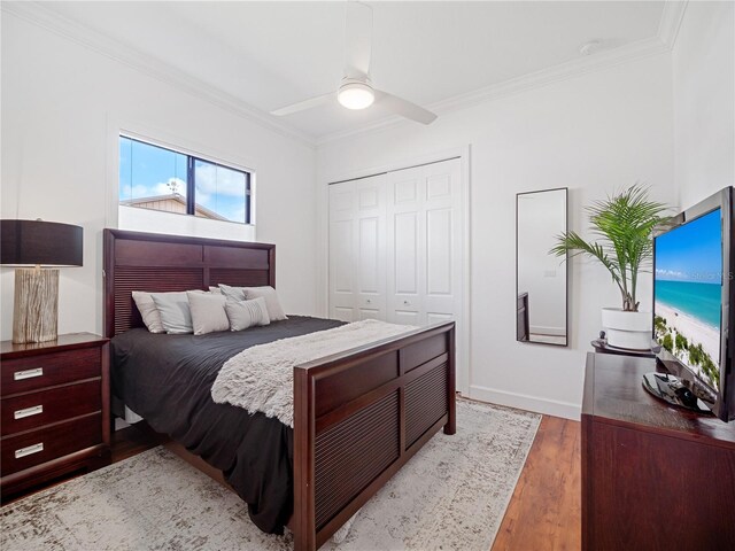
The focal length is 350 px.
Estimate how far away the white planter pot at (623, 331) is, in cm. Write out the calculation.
Opposite edges: (602, 328), (652, 328)
Actual size ~ 30.9 cm
Size in the image = 652 - 602 = 50 px
Depth = focal length * actual size / size in the image = 350 * 30.9 / 50 = 216.3 cm
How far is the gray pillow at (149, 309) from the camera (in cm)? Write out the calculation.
Opposite edges: (140, 291), (155, 333)
Actual size ~ 35.2 cm
Size in the image = sqrt((155 - 140)**2 + (333 - 291)**2) = 45 px
Depth = focal length * actual size / size in the image = 350 * 35.2 / 45 = 273.8 cm
